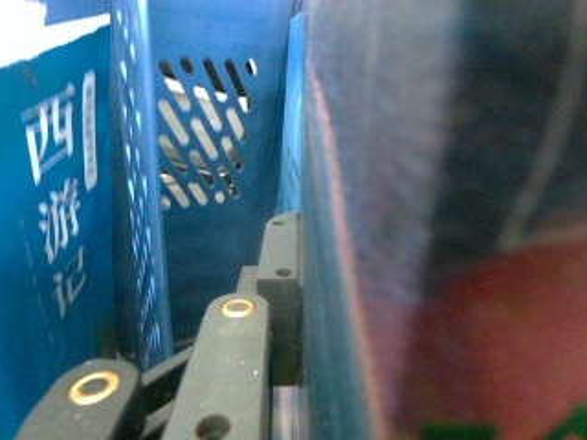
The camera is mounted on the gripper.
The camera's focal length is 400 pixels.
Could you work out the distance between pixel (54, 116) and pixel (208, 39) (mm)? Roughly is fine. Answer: 91 mm
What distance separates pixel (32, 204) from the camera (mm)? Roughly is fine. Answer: 120 mm
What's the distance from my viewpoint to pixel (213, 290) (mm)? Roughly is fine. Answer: 291 mm
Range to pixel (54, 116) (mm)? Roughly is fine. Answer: 120 mm
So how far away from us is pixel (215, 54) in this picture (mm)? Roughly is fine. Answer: 192 mm
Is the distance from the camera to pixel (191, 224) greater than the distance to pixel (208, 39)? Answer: yes
